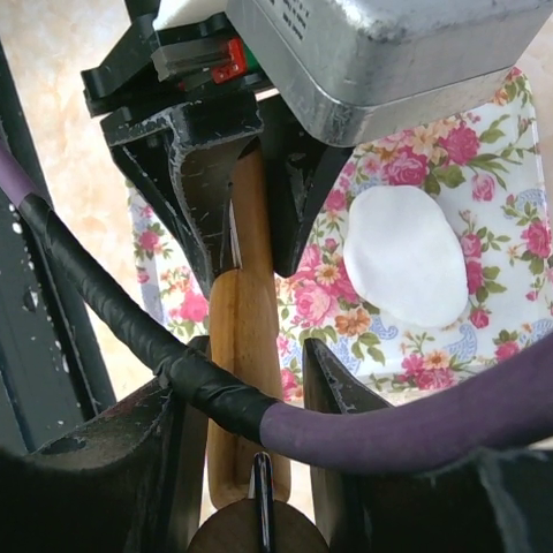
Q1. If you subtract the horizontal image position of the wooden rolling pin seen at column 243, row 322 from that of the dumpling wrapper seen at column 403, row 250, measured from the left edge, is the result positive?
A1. Yes

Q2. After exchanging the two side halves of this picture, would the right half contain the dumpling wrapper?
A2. No

